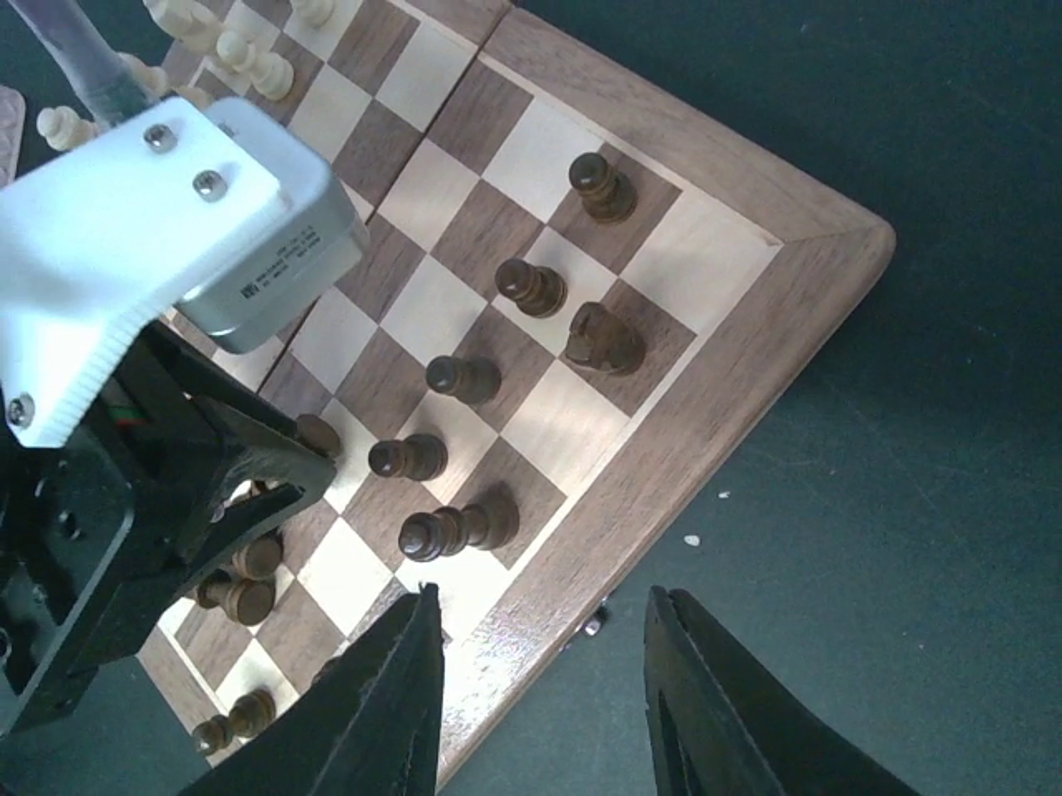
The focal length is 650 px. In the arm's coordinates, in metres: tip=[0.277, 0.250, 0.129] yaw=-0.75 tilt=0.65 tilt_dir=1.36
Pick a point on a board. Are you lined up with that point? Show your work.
Board: at (739, 261)
Going straight down, the gripper lands at: (681, 537)
Offset right in the image: about 0.023 m
Offset up in the image: about 0.079 m
Image right, in the arm's axes = (cos(yaw), sin(yaw)) = (cos(-0.75), sin(-0.75)) = (0.732, -0.682)
Image up, in the arm's axes = (-sin(yaw), cos(yaw)) = (0.682, 0.732)
Move = offset right * image right + offset up * image up = 0.023 * (0.732, -0.682) + 0.079 * (0.682, 0.732) = (0.071, 0.042) m
Goal = tip + move = (0.277, 0.250) + (0.071, 0.042) = (0.348, 0.292) m
Length of the move = sqrt(0.071^2 + 0.042^2) = 0.082 m
Lined up (within 0.02 m)? 0.082 >= 0.02, so no
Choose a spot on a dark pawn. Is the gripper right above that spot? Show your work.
Dark pawn: at (606, 191)
Going straight down, the gripper lands at: (681, 537)
Offset right in the image: about -0.010 m
Offset up in the image: about 0.097 m
Image right, in the arm's axes = (cos(yaw), sin(yaw)) = (cos(-0.75), sin(-0.75)) = (0.732, -0.682)
Image up, in the arm's axes = (-sin(yaw), cos(yaw)) = (0.682, 0.732)
Move = offset right * image right + offset up * image up = -0.010 * (0.732, -0.682) + 0.097 * (0.682, 0.732) = (0.059, 0.078) m
Goal = tip + move = (0.277, 0.250) + (0.059, 0.078) = (0.336, 0.328) m
Length of the move = sqrt(0.059^2 + 0.078^2) = 0.098 m
Lined up (within 0.02 m)? 0.098 >= 0.02, so no
